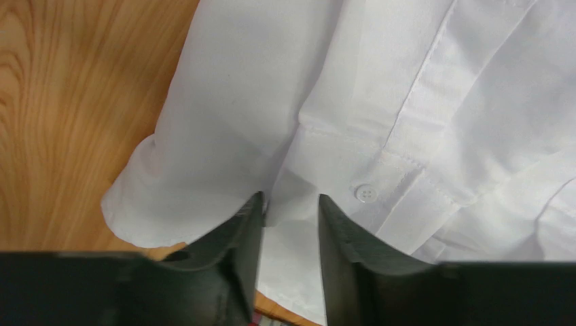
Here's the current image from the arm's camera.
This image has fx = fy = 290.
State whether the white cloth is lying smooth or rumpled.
Rumpled, with folds

From this vantage point, how far off is the button at pixel 366,193, in centimeters? No need to be exact.
Approximately 16 centimetres.

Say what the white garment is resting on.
The white garment is on a brown surface with a wood grain.

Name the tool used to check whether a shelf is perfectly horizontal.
A spirit level

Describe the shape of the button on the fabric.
The button is round.

